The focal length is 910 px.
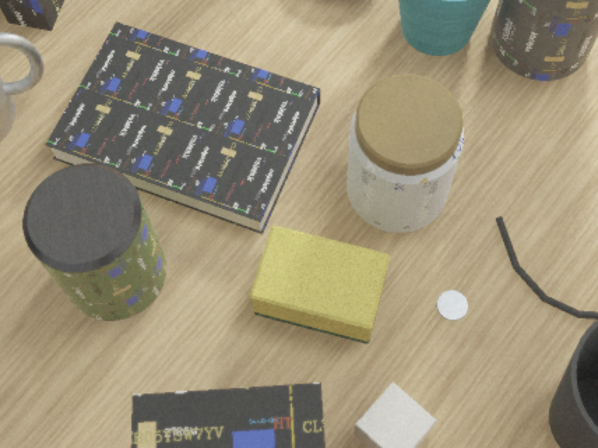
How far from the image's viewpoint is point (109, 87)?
27.62 inches

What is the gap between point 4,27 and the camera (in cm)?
75.4

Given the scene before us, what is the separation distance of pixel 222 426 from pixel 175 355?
18.6 cm

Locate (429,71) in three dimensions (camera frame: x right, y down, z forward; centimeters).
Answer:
(10.5, -12.3, 72.9)

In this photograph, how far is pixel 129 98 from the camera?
69.7 cm

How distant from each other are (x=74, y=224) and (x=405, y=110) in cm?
22.2

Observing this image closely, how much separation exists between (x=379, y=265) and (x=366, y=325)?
43 mm

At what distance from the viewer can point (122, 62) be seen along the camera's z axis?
71.0 cm

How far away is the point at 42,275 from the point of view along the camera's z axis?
0.669 m

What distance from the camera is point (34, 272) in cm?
67.0

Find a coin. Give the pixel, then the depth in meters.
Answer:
(451,304), 0.651 meters

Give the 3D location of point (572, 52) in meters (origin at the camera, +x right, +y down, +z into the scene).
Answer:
(0.207, -0.130, 0.681)

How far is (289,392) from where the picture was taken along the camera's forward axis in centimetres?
47.0

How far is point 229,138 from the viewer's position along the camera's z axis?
0.682 m
